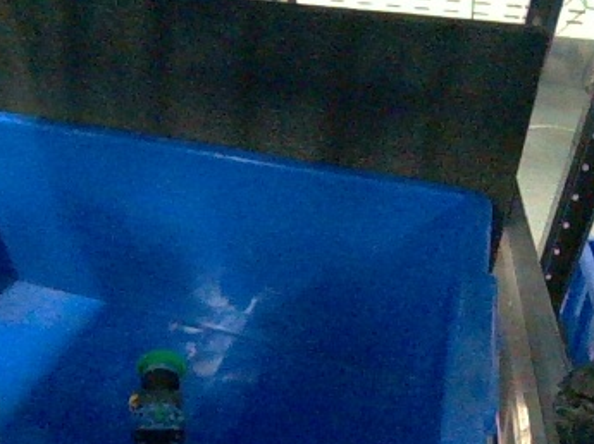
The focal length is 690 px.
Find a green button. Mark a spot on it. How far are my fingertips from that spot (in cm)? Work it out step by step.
Where the fingertips would meet: pixel (273, 389), depth ≈ 10.1 cm
Green button: pixel (157, 400), depth ≈ 48.8 cm
Ahead = object depth - fingertip depth = 48.8 - 10.1 = 38.7 cm
Right of the fingertips ≈ -4.8 cm
Down from the fingertips ≈ 9.5 cm
Distance = √(ahead² + right² + down²) = √(38.7² + (-4.8)² + 9.5²) = 40.1 cm
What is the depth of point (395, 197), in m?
0.497
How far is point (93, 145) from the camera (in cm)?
57.0
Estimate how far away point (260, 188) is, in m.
0.532
